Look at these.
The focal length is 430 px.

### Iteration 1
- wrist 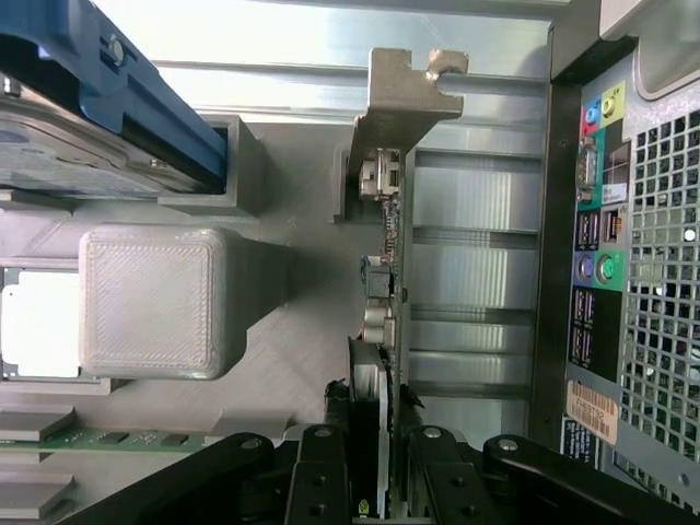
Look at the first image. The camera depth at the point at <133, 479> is 21.9 centimetres.
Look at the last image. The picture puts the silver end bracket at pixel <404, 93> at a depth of 10.1 centimetres.

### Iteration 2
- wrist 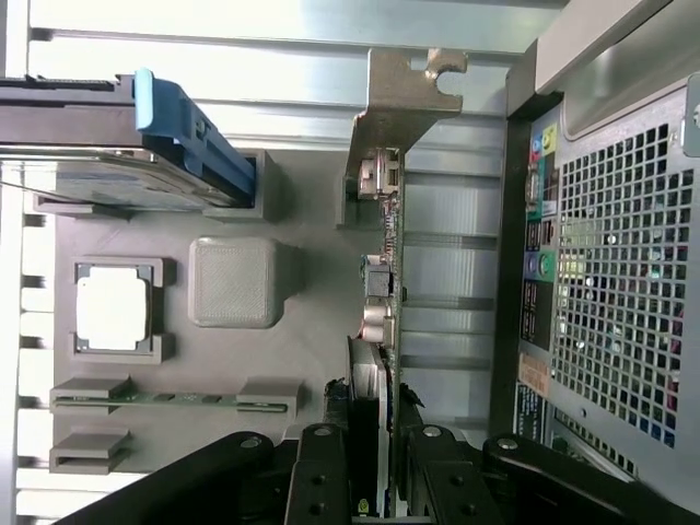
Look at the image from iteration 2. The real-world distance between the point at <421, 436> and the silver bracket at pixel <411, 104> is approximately 8.0 centimetres.

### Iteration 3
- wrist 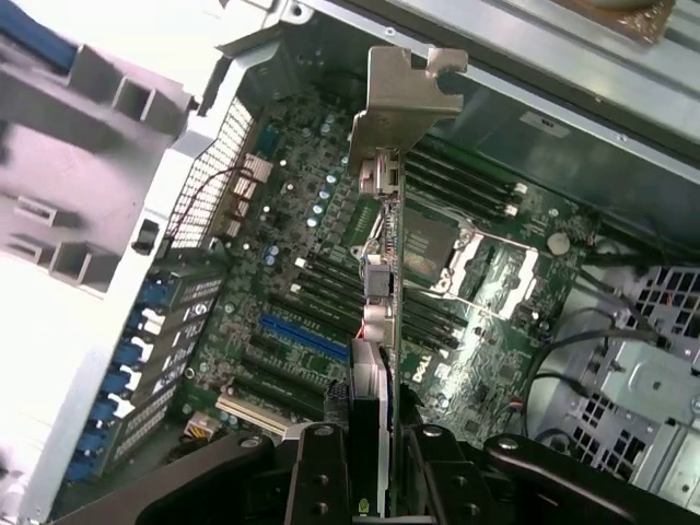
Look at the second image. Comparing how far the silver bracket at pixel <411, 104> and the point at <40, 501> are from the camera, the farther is the point at <40, 501>.

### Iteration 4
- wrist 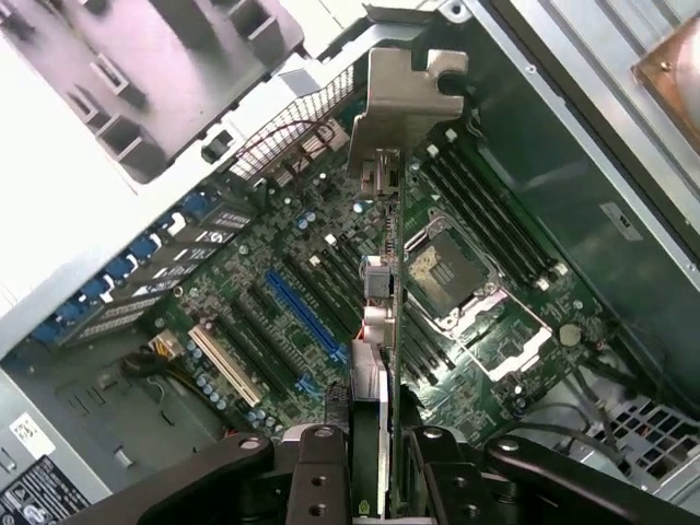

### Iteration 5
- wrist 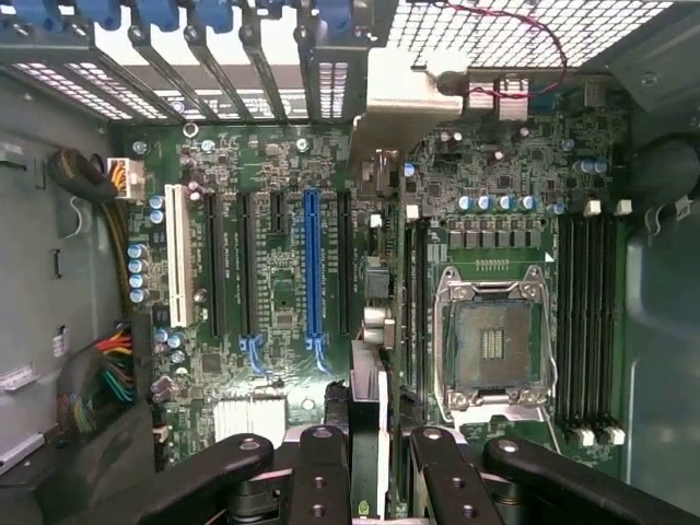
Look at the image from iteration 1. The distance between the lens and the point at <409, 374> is 22.6 centimetres.

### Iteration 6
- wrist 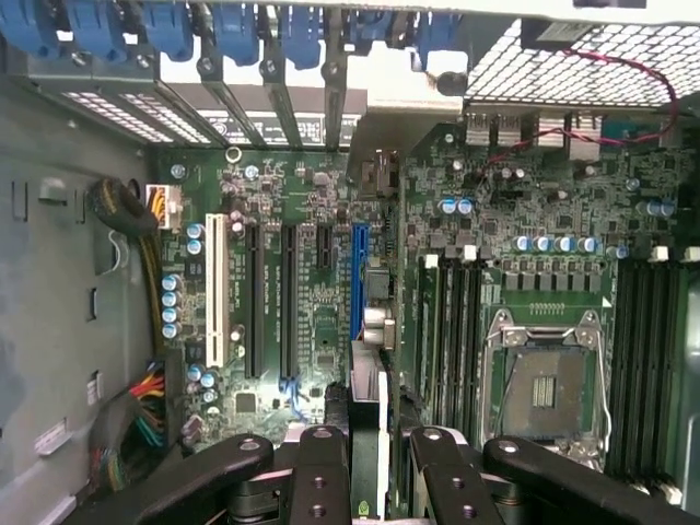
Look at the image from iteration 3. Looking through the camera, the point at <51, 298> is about 40.6 centimetres away.
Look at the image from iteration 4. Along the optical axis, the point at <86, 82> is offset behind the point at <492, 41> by 15.9 centimetres.
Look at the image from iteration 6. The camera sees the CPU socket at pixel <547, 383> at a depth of 26.4 centimetres.
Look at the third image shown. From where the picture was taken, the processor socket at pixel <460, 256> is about 37.5 centimetres away.
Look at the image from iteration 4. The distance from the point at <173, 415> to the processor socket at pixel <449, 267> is 25.8 centimetres.
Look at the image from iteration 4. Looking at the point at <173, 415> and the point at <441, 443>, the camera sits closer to the point at <441, 443>.
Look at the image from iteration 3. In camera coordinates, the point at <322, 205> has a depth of 37.6 centimetres.
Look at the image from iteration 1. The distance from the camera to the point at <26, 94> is 7.7 centimetres.
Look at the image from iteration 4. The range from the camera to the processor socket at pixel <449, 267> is 37.7 centimetres.
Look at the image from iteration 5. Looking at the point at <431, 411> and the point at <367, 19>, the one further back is the point at <431, 411>.
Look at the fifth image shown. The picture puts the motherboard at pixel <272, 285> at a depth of 27.3 centimetres.
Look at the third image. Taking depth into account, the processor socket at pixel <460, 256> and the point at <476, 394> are 12.5 centimetres apart.
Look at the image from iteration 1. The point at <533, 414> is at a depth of 21.1 centimetres.
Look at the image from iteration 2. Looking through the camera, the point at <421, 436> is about 10.5 centimetres away.
